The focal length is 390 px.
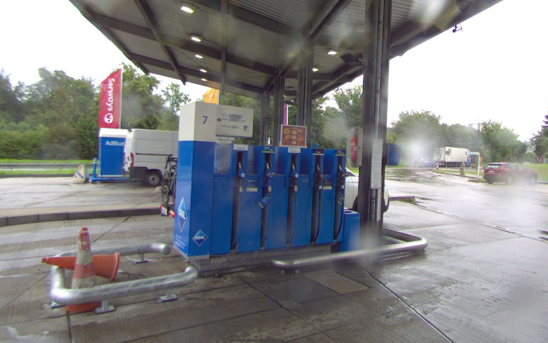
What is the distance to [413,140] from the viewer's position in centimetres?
7413

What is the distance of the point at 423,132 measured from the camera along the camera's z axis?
72571 millimetres

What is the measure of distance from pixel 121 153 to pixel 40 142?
26.0m

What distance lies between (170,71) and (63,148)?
20970mm

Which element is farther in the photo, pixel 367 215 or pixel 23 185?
pixel 23 185

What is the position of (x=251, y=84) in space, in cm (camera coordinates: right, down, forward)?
(-128, -498, 2306)

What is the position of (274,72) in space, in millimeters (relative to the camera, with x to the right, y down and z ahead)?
(15, -4297, 17576)

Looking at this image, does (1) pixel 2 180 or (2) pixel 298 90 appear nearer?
(2) pixel 298 90

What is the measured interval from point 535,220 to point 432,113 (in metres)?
72.5

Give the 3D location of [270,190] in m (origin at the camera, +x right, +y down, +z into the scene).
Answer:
(-0.03, 0.24, 5.23)

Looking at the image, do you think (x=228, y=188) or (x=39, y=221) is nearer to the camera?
(x=228, y=188)

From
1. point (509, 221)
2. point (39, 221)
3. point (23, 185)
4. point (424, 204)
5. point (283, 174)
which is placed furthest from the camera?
point (23, 185)

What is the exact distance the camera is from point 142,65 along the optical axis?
77.4 feet

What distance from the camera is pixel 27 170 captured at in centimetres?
2279

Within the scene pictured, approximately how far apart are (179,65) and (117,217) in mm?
14095

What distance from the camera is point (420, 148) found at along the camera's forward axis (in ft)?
254

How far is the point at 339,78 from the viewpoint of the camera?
1938 centimetres

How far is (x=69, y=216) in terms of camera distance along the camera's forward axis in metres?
8.61

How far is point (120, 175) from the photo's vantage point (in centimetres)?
1944

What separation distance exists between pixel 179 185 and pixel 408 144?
73.4 meters

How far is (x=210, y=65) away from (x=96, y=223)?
13586mm

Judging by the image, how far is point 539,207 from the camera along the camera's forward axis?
11328 millimetres

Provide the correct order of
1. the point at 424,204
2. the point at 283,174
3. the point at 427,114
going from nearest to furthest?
the point at 283,174
the point at 424,204
the point at 427,114
